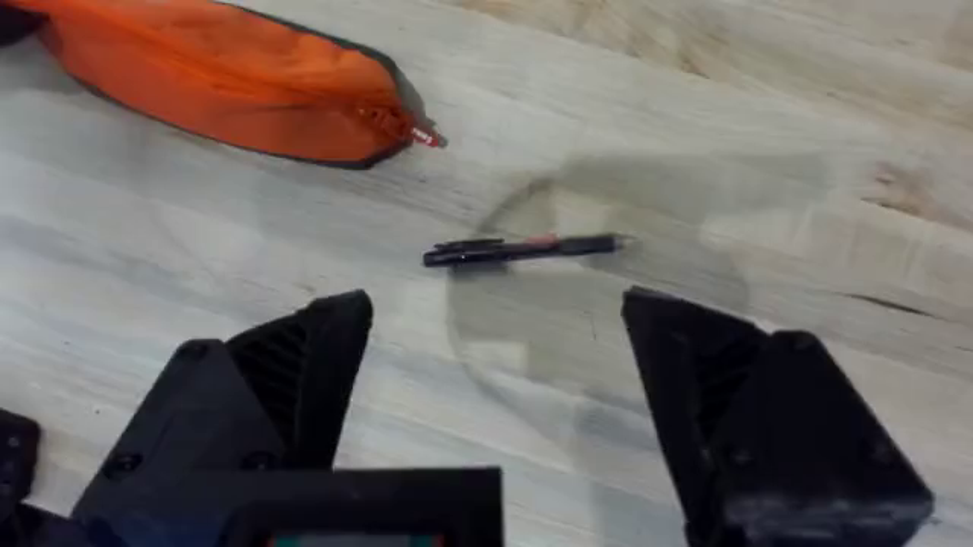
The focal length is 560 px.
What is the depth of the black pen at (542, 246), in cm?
37.3
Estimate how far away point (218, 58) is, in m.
0.290
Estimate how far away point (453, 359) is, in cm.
39.1
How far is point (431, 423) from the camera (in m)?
0.399
